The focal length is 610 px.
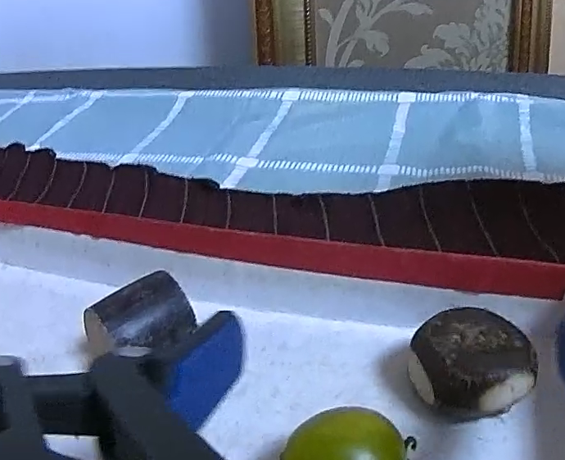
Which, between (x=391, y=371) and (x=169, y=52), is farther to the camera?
(x=169, y=52)

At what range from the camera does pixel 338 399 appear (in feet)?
0.673

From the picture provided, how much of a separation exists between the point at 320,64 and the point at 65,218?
1.900ft

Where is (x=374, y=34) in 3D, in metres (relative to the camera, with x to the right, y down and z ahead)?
(0.117, -0.257, 0.773)

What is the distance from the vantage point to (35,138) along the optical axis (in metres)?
0.457

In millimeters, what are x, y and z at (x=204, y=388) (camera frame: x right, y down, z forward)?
(-15, 29, 111)

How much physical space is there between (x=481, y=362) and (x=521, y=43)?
715 mm

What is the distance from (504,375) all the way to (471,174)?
0.197 metres

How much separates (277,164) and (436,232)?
130 millimetres

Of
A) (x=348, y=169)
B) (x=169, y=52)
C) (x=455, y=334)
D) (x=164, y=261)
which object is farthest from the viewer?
(x=169, y=52)

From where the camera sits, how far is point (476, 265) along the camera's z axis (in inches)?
8.55

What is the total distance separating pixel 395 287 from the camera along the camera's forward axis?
0.230 metres

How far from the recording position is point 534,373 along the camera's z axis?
0.184 metres

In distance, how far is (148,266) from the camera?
0.262 m

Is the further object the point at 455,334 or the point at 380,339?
the point at 380,339

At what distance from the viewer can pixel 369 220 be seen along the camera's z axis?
1.013 feet

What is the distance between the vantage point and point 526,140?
38.4 cm

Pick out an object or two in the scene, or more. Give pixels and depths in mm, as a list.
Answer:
- dark rounded fruit (474, 363): 183 mm
- green fruit (349, 449): 152 mm
